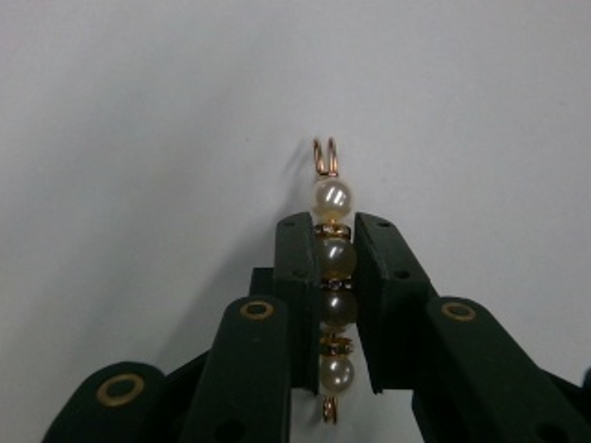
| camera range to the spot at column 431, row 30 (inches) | 5.5 |
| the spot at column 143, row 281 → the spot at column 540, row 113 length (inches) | 5.5 |
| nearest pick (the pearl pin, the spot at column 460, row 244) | pearl pin |
